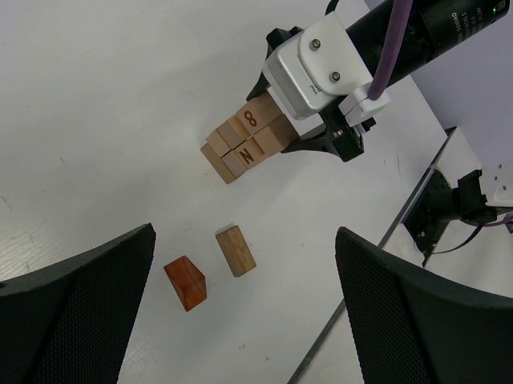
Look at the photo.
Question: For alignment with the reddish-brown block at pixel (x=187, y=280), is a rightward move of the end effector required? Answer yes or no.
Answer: no

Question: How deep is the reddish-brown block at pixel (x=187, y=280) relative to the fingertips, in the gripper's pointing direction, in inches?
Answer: 2.6 in

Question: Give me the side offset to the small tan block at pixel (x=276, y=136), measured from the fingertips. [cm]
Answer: right: 2.6 cm

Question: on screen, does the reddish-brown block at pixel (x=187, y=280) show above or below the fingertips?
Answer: below

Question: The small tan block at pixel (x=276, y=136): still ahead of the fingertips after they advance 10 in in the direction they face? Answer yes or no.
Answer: no

